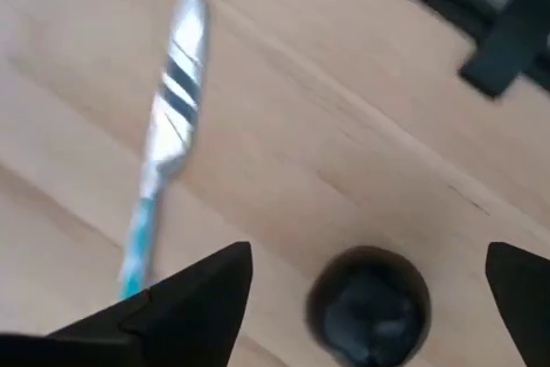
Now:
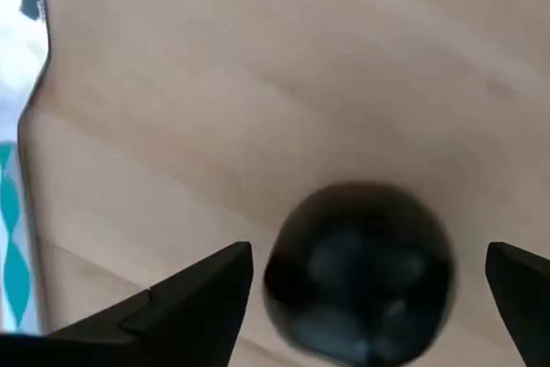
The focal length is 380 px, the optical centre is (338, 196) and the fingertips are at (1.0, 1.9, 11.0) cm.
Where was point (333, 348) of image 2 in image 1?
[347, 347]
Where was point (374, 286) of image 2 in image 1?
[377, 307]
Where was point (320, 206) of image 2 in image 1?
[350, 261]
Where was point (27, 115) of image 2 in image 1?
[166, 183]
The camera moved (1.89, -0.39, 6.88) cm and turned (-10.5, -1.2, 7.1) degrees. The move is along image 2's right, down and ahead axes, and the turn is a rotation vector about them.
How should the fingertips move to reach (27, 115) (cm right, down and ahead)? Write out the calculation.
Same point in image 1: (166, 183)
Lens distortion: small
Corrected for the turn = (166, 183) rotated by (10.5, 1.2, -7.1) degrees = (168, 134)
Shift in x = 168 - 27 = 141 px
Pixels from centre = 168 - 338 = -170 px
Depth = (focal length · move right - pixels from centre · move ahead) / shift = (380 · 1.89 - (-170) · 6.88) / 141 = (718.2 - (-1169.6)) / 141 = 1887.8 / 141 = 13.4 cm
Right of the camera = (x - centre x) · depth / focal length = (27 - 338) · 13.4 / 380 = -11.0 cm
Down from the camera = (y - centre y) · depth / focal length = (115 - 196) · 13.4 / 380 = -2.9 cm
From the fingertips = (right, down, depth) - fingertips = (-11.0, -2.9, 13.4) - (1.0, 1.9, 11.0) = (-12.0, -4.8, 2.4) cm
Between the fingers? no
